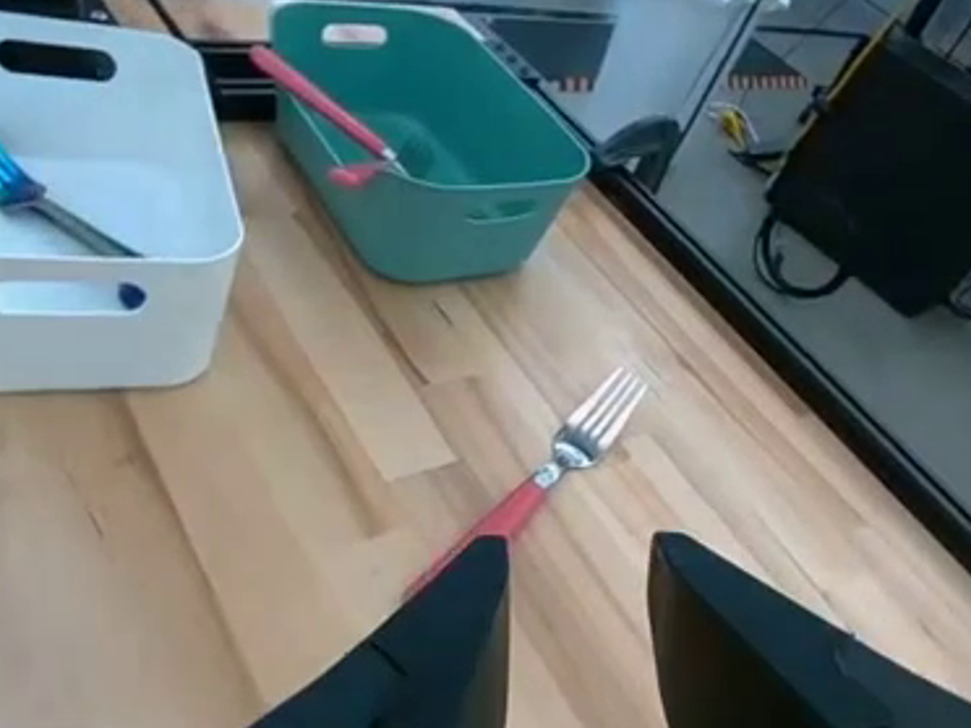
distance from camera to the green bin at x=424, y=139? Use a full sentence.
The green bin at x=424, y=139 appears at a camera distance of 61.9 cm.
What is the direct line distance between the white bin at x=58, y=194 and the red-handled fork at x=528, y=489? Use a full sentence.
The straight-line distance between the white bin at x=58, y=194 and the red-handled fork at x=528, y=489 is 30.3 cm.
teleop here, will the green bin at x=424, y=139 fit between the pads at 40 cm open?
Yes
